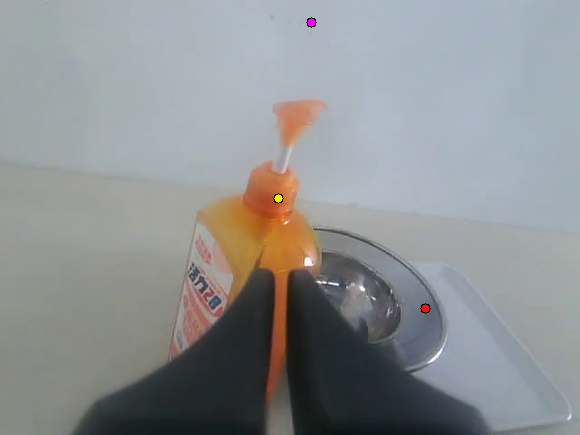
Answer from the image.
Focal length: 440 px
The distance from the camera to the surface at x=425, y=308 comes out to 20.4 in.
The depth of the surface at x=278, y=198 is 11.7 in.
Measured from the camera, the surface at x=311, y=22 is 24.3 in away.
